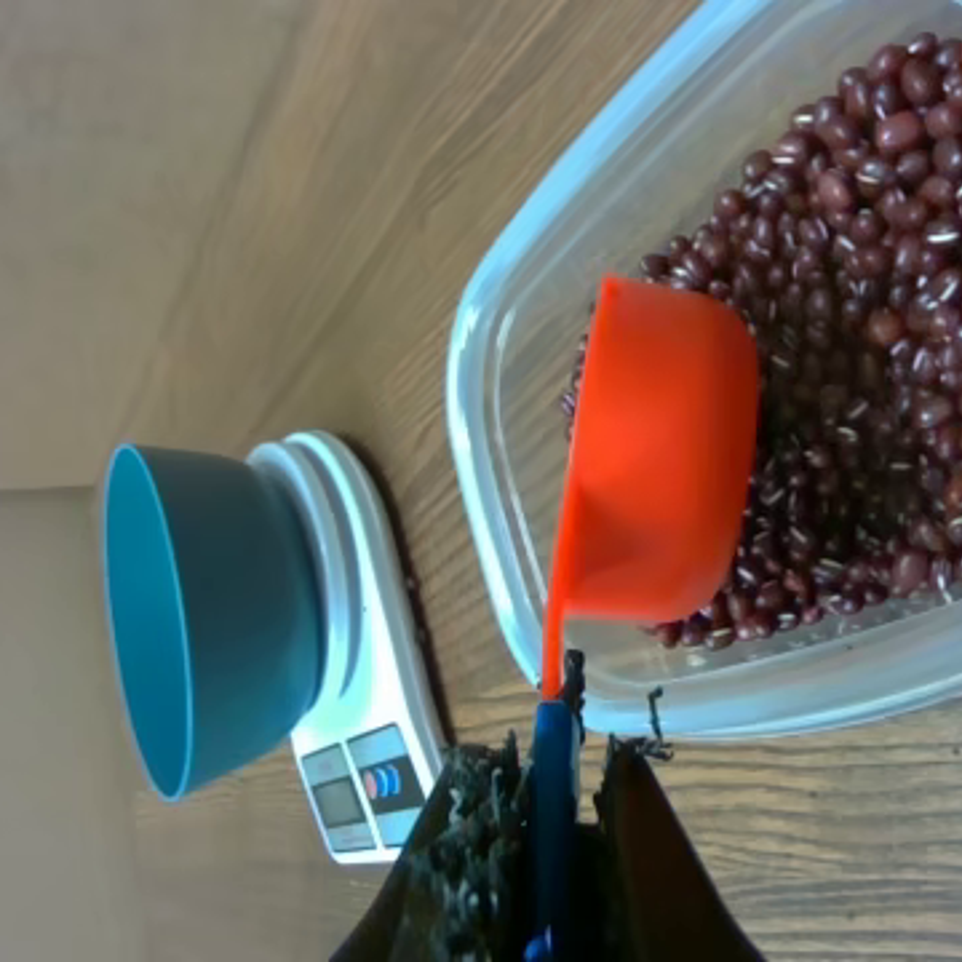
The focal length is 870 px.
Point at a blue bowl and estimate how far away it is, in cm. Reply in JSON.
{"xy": [207, 559], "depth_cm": 35.2}
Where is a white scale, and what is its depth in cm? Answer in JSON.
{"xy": [362, 738], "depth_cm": 41.6}
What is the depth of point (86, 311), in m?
0.697
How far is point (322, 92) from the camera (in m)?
0.451
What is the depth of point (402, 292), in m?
0.398
